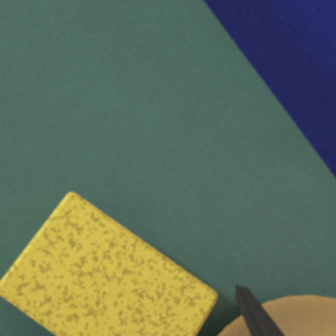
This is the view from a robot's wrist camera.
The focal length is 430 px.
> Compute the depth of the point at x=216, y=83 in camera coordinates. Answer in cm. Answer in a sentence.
From where the picture was taken, the point at x=216, y=83 is about 28.8 cm away.
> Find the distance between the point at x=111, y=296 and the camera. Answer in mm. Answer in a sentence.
From where the picture was taken, the point at x=111, y=296 is about 203 mm away.
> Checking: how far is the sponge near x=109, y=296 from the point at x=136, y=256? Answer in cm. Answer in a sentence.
Measured point to point, the sponge near x=109, y=296 and the point at x=136, y=256 are 2.3 cm apart.
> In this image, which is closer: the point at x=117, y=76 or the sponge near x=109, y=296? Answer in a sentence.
In the depth comparison of the point at x=117, y=76 and the sponge near x=109, y=296, the closer one is the sponge near x=109, y=296.
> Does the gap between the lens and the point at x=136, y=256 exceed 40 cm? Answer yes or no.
No.
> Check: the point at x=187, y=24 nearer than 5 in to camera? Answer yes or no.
No.
